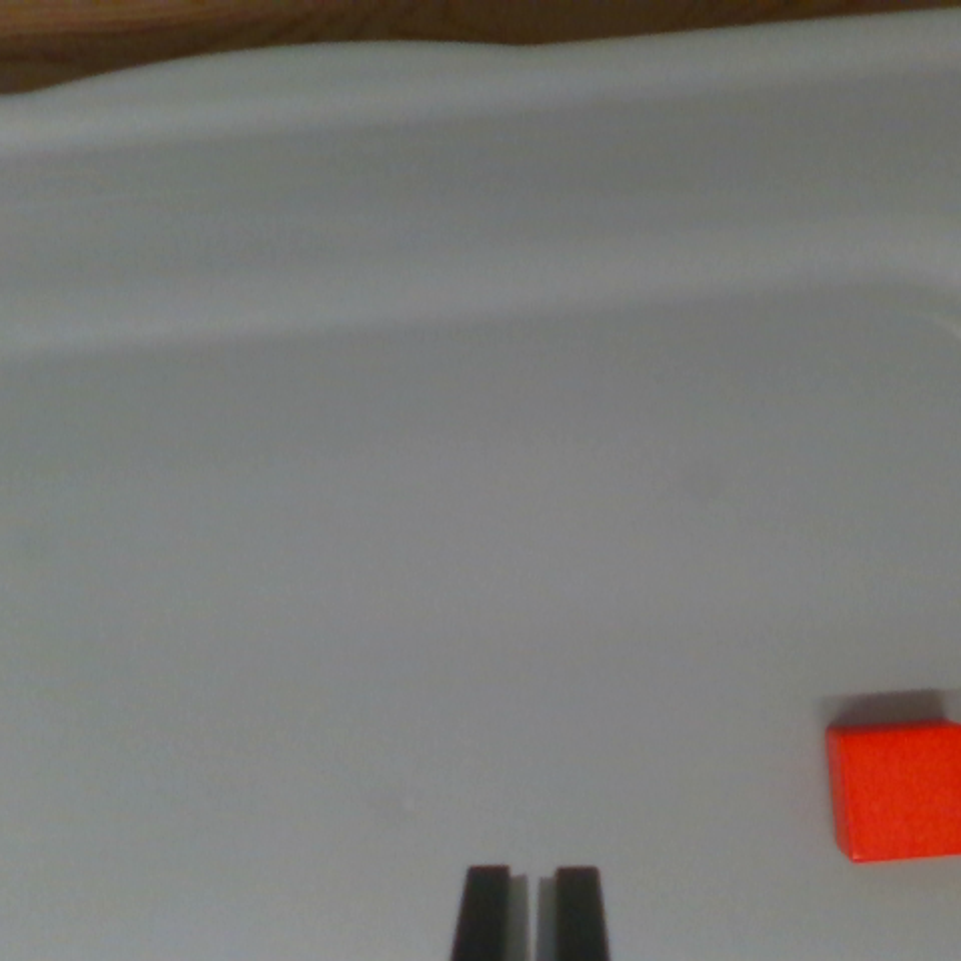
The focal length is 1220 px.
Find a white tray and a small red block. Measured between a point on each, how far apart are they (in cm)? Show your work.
White tray: pixel (433, 455), depth ~ 45.0 cm
Small red block: pixel (899, 775), depth ~ 42.3 cm
Gap in the image plane ~ 19.7 cm
Depth gap = 45.0 - 42.3 = 2.7 cm
Straight-line distance = sqrt(gap in the image plane**2 + depth gap**2) = sqrt(19.7**2 + 2.7**2) = 19.9 cm
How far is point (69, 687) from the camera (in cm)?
44.7
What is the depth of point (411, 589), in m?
0.45
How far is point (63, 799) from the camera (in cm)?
44.5
